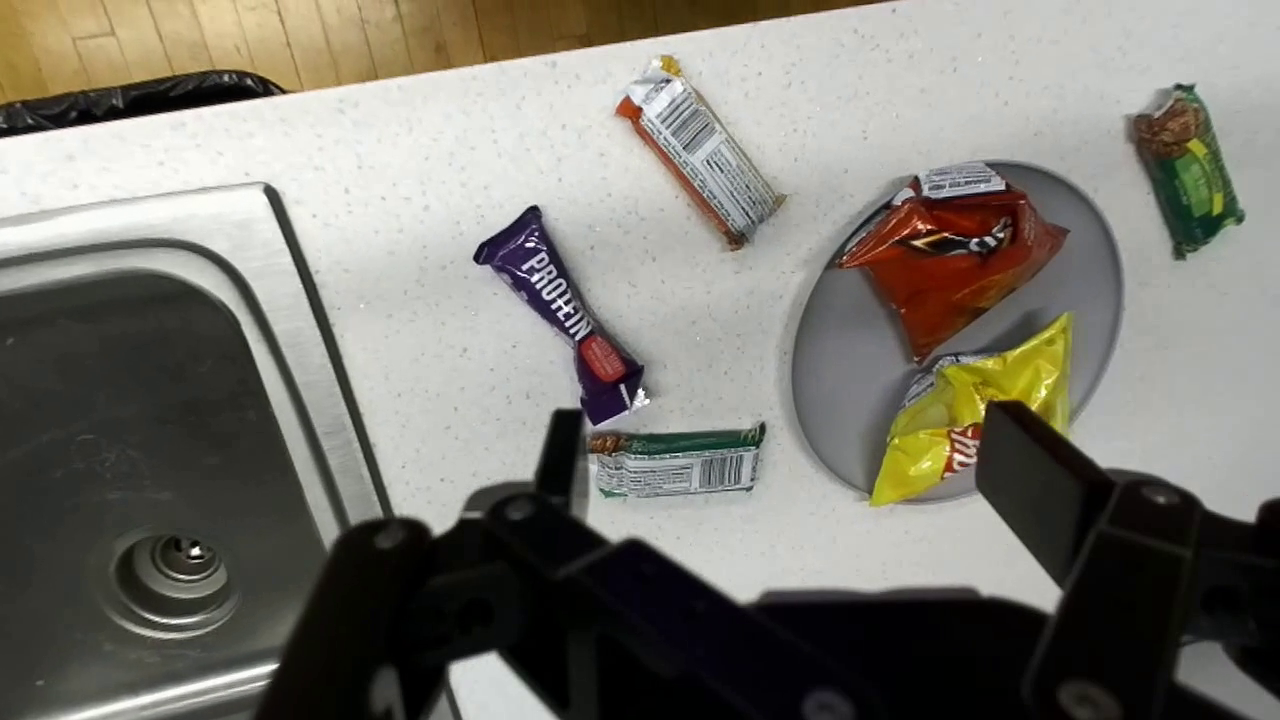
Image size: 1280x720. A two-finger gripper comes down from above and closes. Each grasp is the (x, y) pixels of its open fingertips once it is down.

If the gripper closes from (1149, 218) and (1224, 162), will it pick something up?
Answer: Yes

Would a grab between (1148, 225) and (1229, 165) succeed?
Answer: Yes

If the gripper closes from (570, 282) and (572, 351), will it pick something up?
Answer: No

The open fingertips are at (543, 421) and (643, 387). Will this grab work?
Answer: No

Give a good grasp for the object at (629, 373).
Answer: [[541, 336], [602, 298]]

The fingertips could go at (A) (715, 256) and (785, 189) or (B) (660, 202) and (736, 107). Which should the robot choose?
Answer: B

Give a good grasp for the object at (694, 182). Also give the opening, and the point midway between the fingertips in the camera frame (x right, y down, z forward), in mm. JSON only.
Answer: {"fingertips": [[661, 190], [736, 122]], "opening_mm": 61, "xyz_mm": [32, -120, 451]}

